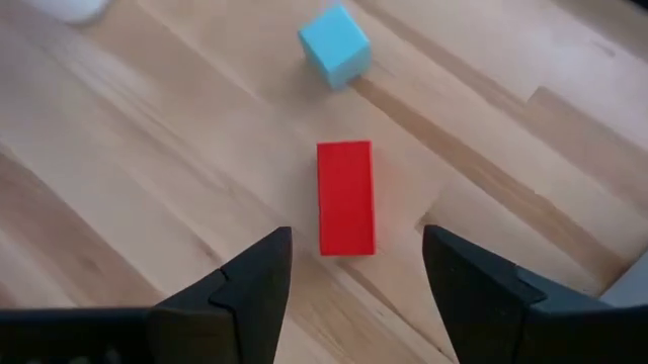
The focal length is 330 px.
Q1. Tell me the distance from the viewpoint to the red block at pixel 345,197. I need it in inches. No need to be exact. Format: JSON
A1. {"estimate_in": 7}

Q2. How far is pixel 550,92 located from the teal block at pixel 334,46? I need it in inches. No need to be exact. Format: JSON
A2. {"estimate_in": 5}

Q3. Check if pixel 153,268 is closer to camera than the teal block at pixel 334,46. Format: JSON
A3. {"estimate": false}

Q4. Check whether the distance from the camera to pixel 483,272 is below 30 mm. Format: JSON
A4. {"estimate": false}

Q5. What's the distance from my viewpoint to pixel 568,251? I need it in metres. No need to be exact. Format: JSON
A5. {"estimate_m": 0.19}

